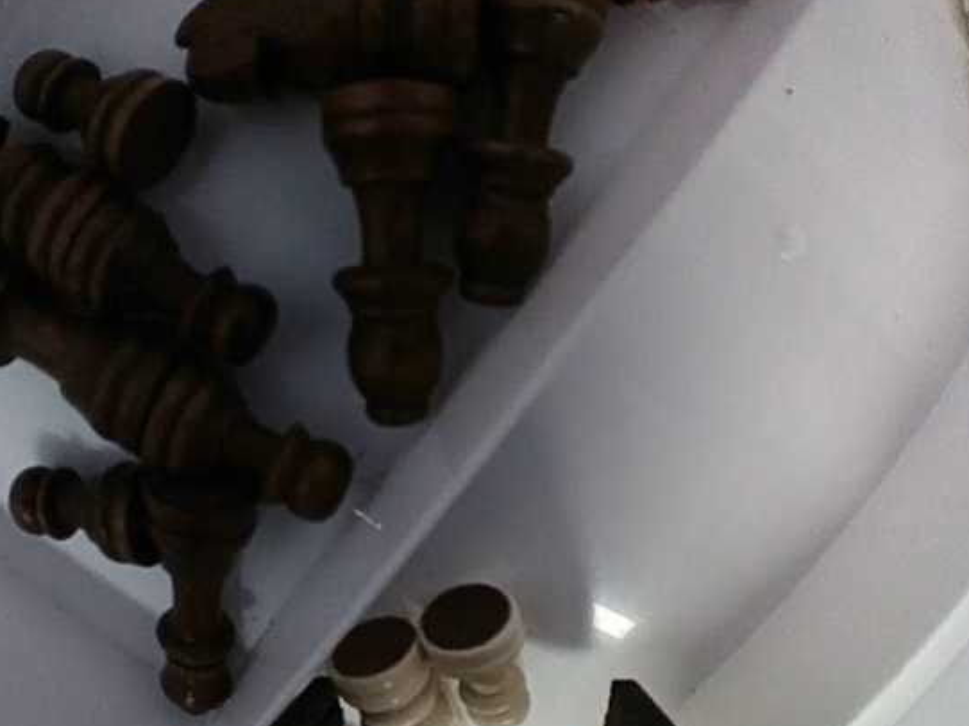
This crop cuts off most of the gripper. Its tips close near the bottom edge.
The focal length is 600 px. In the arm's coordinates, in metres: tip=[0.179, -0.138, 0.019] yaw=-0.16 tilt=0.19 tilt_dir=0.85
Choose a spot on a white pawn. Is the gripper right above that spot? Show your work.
White pawn: pixel (471, 630)
Going straight down, the gripper lands at: (474, 710)
Offset right in the image: about -0.001 m
Offset up in the image: about 0.020 m
Image right, in the arm's axes = (cos(yaw), sin(yaw)) = (cos(-0.16), sin(-0.16)) = (0.987, -0.159)
Image up, in the arm's axes = (-sin(yaw), cos(yaw)) = (0.159, 0.987)
Move = offset right * image right + offset up * image up = -0.001 * (0.987, -0.159) + 0.020 * (0.159, 0.987) = (0.002, 0.020) m
Target = tip + move = (0.179, -0.138) + (0.002, 0.020) = (0.181, -0.118) m
Length of the move = sqrt(0.002^2 + 0.020^2) = 0.02010 m
Lined up (within 0.02 m)? 0.02010 >= 0.02, so no
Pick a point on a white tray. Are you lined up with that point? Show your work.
White tray: pixel (20, 653)
Going straight down, the gripper lands at: (474, 710)
Offset right in the image: about -0.080 m
Offset up in the image: about 0.011 m
Image right, in the arm's axes = (cos(yaw), sin(yaw)) = (cos(-0.16), sin(-0.16)) = (0.987, -0.159)
Image up, in the arm's axes = (-sin(yaw), cos(yaw)) = (0.159, 0.987)
Move = offset right * image right + offset up * image up = -0.080 * (0.987, -0.159) + 0.011 * (0.159, 0.987) = (-0.077, 0.024) m
Target = tip + move = (0.179, -0.138) + (-0.077, 0.024) = (0.102, -0.114) m
Length of the move = sqrt((-0.077)^2 + 0.024^2) = 0.081 m
Lined up (within 0.02 m)? 0.081 >= 0.02, so no
